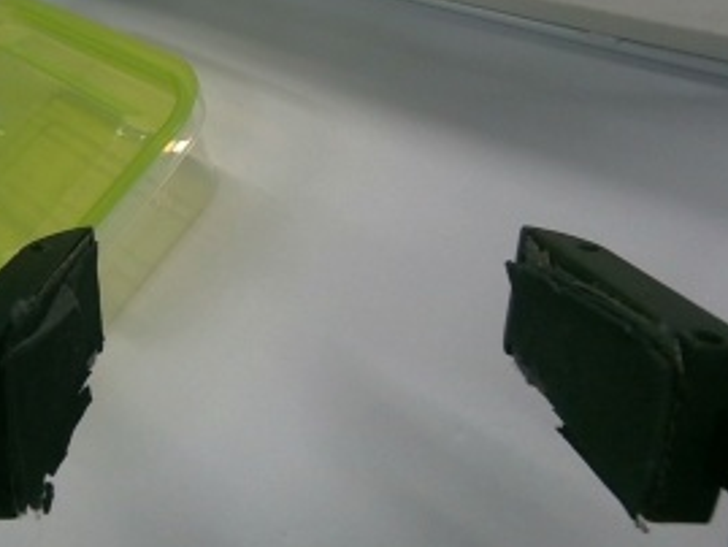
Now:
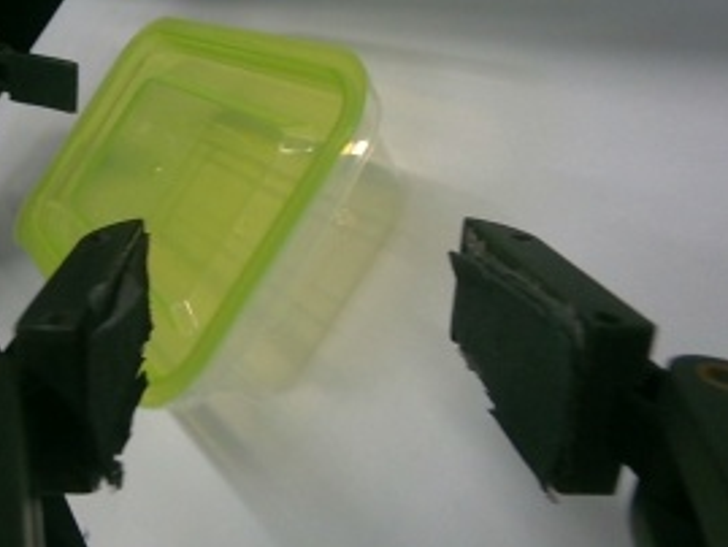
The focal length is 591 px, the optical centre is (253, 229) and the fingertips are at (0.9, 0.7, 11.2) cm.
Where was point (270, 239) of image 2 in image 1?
[100, 206]
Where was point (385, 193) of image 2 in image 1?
[199, 183]
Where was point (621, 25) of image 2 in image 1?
[386, 86]
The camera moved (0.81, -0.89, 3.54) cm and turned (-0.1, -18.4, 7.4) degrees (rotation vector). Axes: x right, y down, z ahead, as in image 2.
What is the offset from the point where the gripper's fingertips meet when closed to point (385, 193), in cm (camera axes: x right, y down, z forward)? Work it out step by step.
In image 1: (199, 183)
Lens distortion: small
Without the rotation = (199, 183) rotated by (0.1, 18.4, -7.4) degrees = (385, 176)
Parallax in y = 176 − 193 = -17 px
Pixels from centre = 176 − 229 = -53 px
Depth = (focal length × move down − pixels from centre × move ahead) / parallax = (591 × (-0.89) − (-53) × 3.54) / (-17) = (-525.99 − (-187.62)) / (-17) = -338.37 / (-17) = 19.9 cm
Right of the camera = (x − centre x) × depth / focal length = (385 − 253) × 19.9 / 591 = 4.4 cm
Down from the camera = (y − centre y) × depth / focal length = (193 − 229) × 19.9 / 591 = -1.2 cm
Offset = (right, down, depth) − fingertips = (4.4, -1.2, 19.9) − (0.9, 0.7, 11.2) = (3.5, -1.9, 8.7) cm
Between the fingers? no
